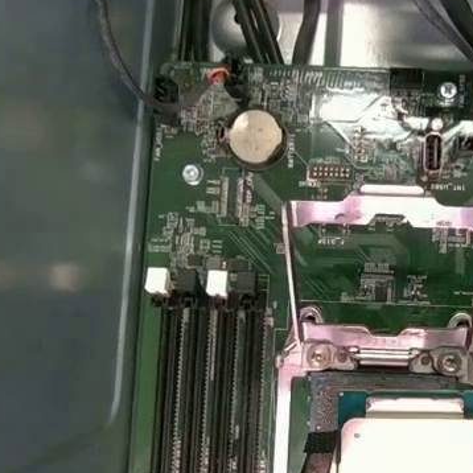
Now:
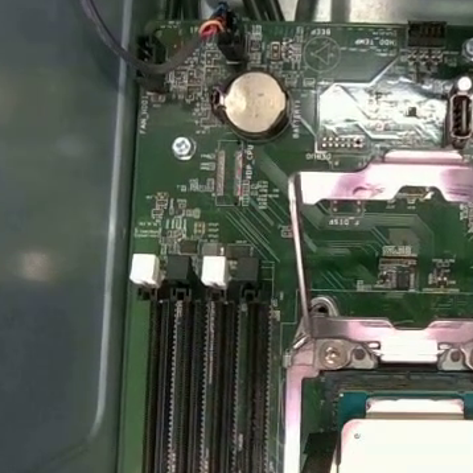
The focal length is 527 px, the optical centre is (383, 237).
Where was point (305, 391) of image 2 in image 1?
[294, 389]
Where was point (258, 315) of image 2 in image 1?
[254, 321]
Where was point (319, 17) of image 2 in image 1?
[313, 58]
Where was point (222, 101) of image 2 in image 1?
[226, 135]
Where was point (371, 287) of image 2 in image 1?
[354, 298]
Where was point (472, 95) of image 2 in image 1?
[444, 134]
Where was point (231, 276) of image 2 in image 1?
[232, 287]
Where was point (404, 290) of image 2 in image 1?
[382, 301]
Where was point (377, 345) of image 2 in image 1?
[356, 349]
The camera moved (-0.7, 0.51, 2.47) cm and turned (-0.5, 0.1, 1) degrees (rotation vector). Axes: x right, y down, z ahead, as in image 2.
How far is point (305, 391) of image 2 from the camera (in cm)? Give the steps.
In image 1: (294, 389)
Lens distortion: small
With the camera's turn undone = (294, 389) rotated by (0.5, -0.1, -1) degrees = (296, 386)
Parallax in x = 296 − 305 = -9 px, too small to triangulate
Estimated depth ≈ 16.2 cm
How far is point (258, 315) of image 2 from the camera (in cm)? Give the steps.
In image 1: (254, 321)
Lens distortion: small
With the camera's turn undone = (254, 321) rotated by (0.5, -0.1, -1) degrees = (255, 319)
Parallax in y = 319 − 315 = 4 px, too small to triangulate
Estimated depth ≈ 16.4 cm
